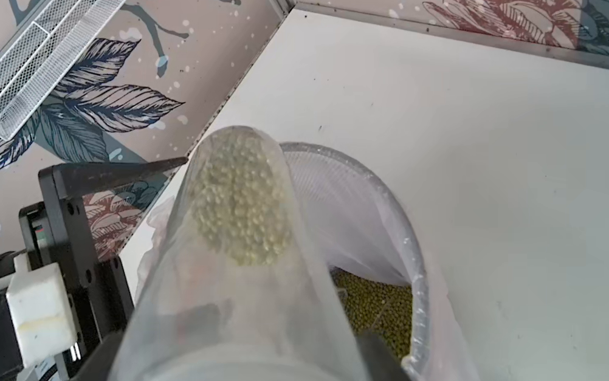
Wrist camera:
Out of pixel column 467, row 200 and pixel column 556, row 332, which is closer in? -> Pixel column 556, row 332 is in front.
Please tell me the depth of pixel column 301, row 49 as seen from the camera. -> The camera is 0.802 m from pixel column 301, row 49.
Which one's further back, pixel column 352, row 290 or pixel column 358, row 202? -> Pixel column 352, row 290 is further away.
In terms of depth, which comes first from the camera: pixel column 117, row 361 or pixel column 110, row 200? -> It looks like pixel column 117, row 361 is nearer.
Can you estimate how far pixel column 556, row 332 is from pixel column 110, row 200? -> Looks like 0.718 m.
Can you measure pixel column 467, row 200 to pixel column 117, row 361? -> approx 0.546 m
